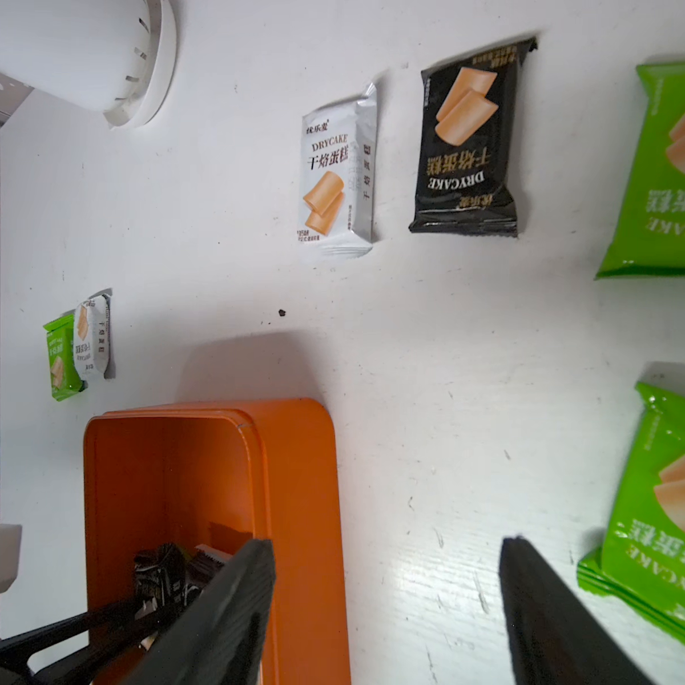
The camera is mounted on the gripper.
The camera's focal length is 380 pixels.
> For someone standing across from the camera and looking straight back at it, is the black packet @ (x=463, y=196) to the left or right of the green cookie packet @ (x=67, y=383)?
1) right 2) left
2
> Would a robot that believes the green cookie packet @ (x=67, y=383) is further right than the black packet @ (x=463, y=196) in this view be mistaken?
1) no 2) yes
2
> In a left-to-right mirrored copy of this picture, which half holds the part of the orange box @ (x=219, y=474): right or left?
1) right 2) left
1
> Which border of the frame, right or left, lies nearest the orange box @ (x=219, y=474)?
1) right 2) left
2
